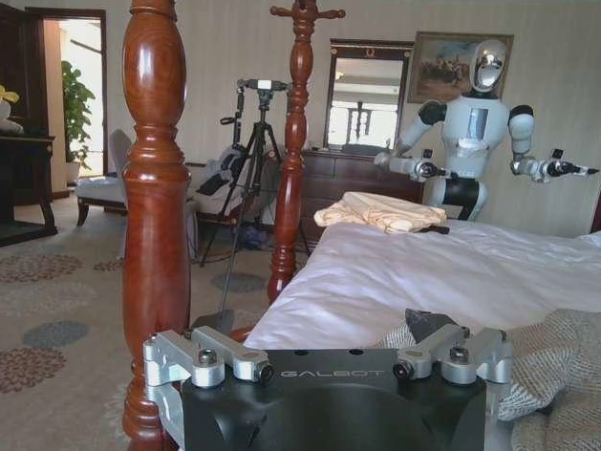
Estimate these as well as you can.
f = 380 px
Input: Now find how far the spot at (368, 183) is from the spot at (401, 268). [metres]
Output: Around 2.47 m.
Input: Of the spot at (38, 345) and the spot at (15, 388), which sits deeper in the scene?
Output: The spot at (38, 345).
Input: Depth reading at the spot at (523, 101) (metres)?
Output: Around 3.37 m.
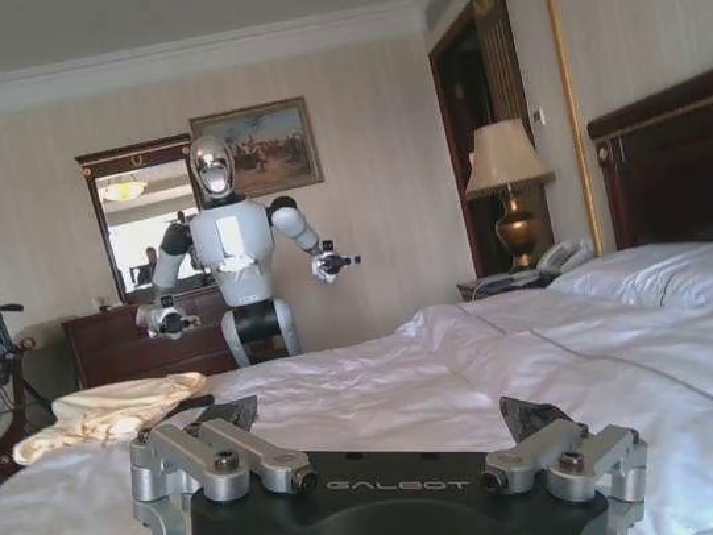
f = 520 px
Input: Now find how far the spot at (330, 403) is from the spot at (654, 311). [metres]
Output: Around 0.72 m.
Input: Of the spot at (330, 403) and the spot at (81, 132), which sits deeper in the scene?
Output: The spot at (81, 132).
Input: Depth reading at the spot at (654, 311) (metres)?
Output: Around 1.01 m.
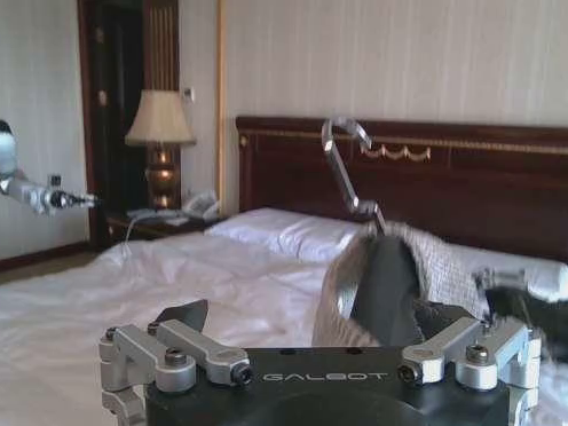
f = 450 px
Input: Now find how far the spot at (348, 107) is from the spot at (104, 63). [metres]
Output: Around 2.34 m.
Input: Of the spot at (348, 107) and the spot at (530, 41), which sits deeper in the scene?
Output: The spot at (348, 107).
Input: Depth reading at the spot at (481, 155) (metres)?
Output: Around 1.90 m.
